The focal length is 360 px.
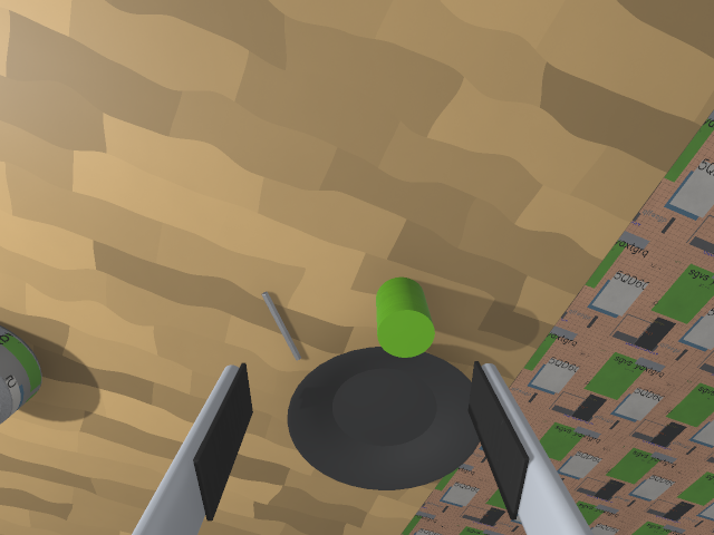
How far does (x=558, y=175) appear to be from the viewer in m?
0.21

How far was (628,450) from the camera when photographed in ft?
3.80

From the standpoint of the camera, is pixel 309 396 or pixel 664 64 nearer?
pixel 664 64

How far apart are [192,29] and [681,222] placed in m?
1.07

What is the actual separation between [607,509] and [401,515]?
1.41 metres

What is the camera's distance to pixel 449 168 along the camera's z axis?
0.21 m

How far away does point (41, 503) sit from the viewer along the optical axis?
0.36 m

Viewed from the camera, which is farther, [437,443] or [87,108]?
[437,443]

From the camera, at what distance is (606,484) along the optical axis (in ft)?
4.03

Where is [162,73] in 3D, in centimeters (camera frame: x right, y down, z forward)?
(-10.7, -10.7, 19.7)

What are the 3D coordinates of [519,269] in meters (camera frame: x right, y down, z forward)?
(0.108, 0.001, 0.240)

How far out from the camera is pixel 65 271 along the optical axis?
0.822 feet

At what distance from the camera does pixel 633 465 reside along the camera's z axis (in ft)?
3.89

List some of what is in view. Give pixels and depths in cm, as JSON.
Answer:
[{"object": "plate", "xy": [383, 419], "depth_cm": 29.4}, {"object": "cylinder", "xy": [403, 318], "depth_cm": 20.8}]

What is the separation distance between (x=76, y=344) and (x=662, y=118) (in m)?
0.42

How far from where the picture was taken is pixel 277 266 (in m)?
0.24

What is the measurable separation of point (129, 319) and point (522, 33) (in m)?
0.31

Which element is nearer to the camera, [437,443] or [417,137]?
[417,137]
